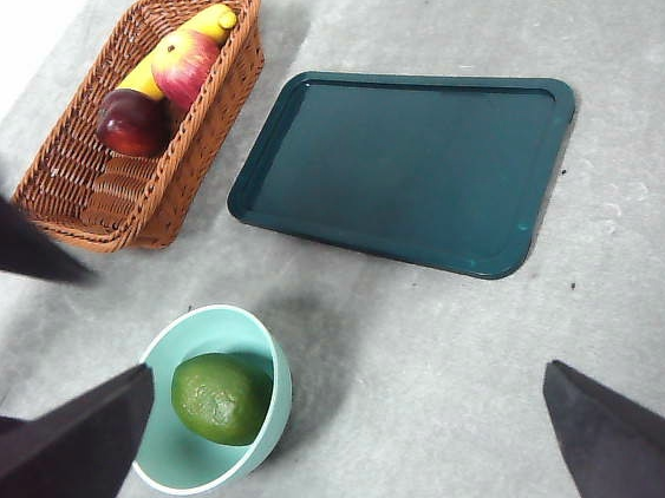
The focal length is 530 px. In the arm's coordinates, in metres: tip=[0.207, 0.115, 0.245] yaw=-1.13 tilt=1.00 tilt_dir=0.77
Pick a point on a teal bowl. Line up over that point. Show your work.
Teal bowl: pixel (177, 462)
Where the gripper would land: (527, 497)
Offset right in the image ≈ -0.214 m
Offset up in the image ≈ 0.027 m
Image right, in the arm's axes = (cos(yaw), sin(yaw)) = (cos(-1.13), sin(-1.13)) = (0.427, -0.904)
Image up, in the arm's axes = (-sin(yaw), cos(yaw)) = (0.904, 0.427)
Move = offset right · image right + offset up · image up = -0.214 · (0.427, -0.904) + 0.027 · (0.904, 0.427) = (-0.067, 0.205) m
Target = tip + move = (0.207, 0.115) + (-0.067, 0.205) = (0.140, 0.320) m
Distance to move = √((-0.067)² + 0.205²) = 0.216 m
Lined up before moving (within 0.02 m)? 0.216 ≥ 0.02, so no
